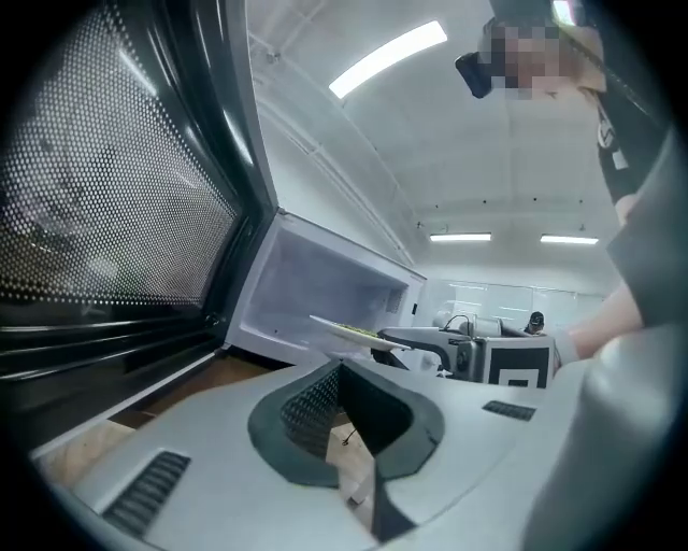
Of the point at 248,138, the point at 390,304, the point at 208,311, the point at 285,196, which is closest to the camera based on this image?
the point at 248,138

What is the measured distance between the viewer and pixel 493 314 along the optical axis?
271.0 centimetres

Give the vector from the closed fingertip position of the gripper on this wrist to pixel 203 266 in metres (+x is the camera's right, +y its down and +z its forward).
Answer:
(-0.156, -0.063, 0.029)

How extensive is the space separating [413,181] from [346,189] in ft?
5.001

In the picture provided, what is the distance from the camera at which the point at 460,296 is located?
331.1 centimetres

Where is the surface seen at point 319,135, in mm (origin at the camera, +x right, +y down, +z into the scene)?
(-382, -2122, 1990)

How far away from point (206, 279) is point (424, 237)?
473.8 cm

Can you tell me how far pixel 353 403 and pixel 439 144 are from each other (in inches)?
131.65

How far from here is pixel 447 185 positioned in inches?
106.06

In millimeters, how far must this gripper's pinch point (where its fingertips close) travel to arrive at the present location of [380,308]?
301

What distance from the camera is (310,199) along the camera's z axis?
2.459m

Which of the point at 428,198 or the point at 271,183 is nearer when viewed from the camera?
the point at 271,183

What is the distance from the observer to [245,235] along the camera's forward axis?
19.1 centimetres

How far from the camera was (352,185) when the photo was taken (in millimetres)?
2413

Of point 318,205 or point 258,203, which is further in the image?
point 318,205

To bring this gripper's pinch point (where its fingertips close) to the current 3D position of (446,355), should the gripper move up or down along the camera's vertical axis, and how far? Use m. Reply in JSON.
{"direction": "down", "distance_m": 0.036}

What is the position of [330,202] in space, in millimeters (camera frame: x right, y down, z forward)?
(-259, -1293, 2746)

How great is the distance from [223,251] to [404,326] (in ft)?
1.110

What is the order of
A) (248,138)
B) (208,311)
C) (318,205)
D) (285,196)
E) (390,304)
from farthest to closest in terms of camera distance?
1. (318,205)
2. (285,196)
3. (390,304)
4. (208,311)
5. (248,138)

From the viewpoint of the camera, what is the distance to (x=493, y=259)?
9.981 ft

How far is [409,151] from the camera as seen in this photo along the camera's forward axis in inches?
92.86

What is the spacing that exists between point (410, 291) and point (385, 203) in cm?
344.2

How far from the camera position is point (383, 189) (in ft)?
9.935

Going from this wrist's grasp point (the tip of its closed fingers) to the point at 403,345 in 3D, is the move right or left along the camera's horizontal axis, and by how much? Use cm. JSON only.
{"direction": "right", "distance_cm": 6.1}

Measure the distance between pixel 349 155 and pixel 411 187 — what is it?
4.996 feet

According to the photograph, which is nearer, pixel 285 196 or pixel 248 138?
pixel 248 138

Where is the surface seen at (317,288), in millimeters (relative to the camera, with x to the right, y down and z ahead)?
(-90, 45, 526)
